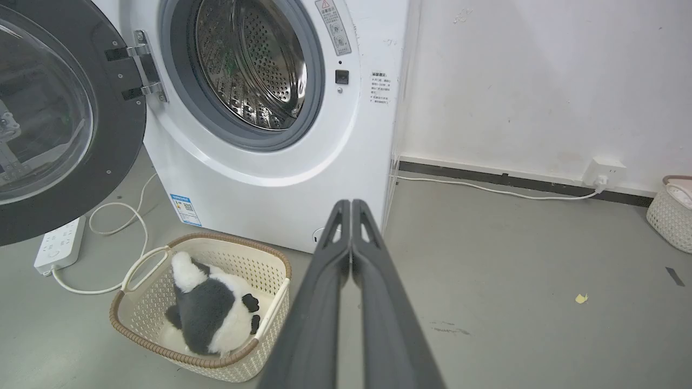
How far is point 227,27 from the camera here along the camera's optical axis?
2.038 feet

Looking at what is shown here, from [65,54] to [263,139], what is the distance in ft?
1.124

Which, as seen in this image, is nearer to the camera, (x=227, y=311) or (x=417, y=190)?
(x=227, y=311)

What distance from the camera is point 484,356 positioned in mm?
534

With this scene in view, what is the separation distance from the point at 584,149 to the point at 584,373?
694mm

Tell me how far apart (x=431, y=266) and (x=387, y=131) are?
1.443 feet

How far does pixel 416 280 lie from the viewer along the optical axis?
684mm

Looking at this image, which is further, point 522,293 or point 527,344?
point 522,293

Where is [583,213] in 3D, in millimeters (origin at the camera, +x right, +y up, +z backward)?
(815, -74, -878)

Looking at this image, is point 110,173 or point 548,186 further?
point 548,186

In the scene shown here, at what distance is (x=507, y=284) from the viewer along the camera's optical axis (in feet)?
2.194

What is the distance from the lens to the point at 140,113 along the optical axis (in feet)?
1.762

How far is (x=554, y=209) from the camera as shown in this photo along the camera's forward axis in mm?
895

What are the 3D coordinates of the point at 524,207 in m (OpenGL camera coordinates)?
(0.624, -0.056, -0.908)

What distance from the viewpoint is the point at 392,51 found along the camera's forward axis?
38.0 centimetres

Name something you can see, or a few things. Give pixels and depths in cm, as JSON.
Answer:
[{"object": "power strip", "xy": [60, 242], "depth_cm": 74.4}]

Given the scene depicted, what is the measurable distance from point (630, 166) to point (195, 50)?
131.5 centimetres

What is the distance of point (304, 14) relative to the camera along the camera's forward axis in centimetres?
40.4
